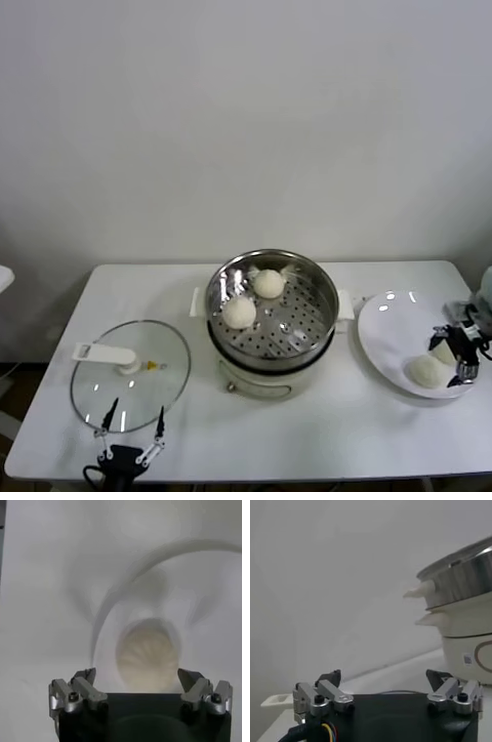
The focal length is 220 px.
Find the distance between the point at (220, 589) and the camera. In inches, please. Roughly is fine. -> Roughly 11in.
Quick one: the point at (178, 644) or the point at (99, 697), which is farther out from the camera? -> The point at (178, 644).
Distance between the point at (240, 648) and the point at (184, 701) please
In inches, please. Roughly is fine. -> Roughly 8in.
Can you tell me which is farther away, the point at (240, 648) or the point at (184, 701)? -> The point at (240, 648).
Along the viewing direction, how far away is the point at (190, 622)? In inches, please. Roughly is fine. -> Roughly 11in.
